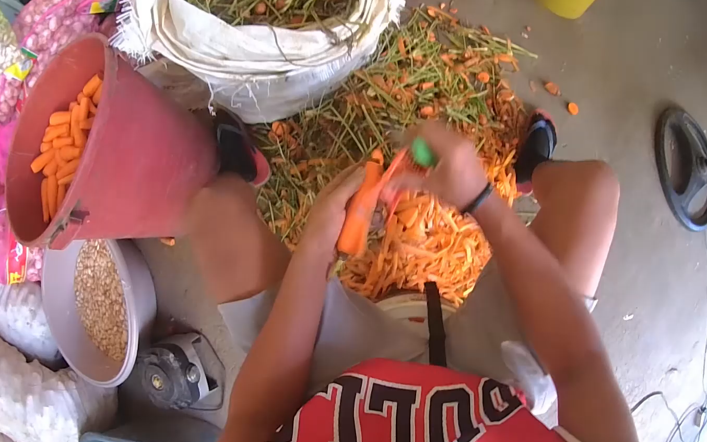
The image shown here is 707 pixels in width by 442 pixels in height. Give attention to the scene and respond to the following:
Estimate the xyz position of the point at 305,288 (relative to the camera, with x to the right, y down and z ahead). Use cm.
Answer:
(-5.8, 8.2, 38.4)

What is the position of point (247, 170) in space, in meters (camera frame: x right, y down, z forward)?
(-0.298, -0.145, 0.875)

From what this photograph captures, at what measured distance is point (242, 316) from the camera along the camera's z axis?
15.94 inches

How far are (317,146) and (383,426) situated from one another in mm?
606

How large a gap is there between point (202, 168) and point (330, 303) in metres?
0.520

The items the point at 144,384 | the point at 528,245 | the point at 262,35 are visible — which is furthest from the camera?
the point at 144,384

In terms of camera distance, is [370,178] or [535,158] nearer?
[370,178]

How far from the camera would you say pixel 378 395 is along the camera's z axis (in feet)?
1.018

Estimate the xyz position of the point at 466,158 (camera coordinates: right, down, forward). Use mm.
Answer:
(129, -72, 350)

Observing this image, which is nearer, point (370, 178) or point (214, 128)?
point (370, 178)

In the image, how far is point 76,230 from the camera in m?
0.420

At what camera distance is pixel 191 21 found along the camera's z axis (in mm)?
388

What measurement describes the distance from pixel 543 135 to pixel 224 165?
887mm

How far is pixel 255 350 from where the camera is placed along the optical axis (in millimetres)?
353

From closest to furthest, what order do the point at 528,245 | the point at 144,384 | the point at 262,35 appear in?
the point at 528,245 → the point at 262,35 → the point at 144,384

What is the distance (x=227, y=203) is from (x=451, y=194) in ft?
0.982

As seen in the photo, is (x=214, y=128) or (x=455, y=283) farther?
(x=214, y=128)

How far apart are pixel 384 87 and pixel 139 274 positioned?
0.865 m

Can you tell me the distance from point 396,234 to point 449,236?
13.8 cm

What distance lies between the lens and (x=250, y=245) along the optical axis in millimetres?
422

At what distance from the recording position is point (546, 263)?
31.4 centimetres

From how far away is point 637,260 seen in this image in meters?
0.769

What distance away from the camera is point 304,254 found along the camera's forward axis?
0.395 meters
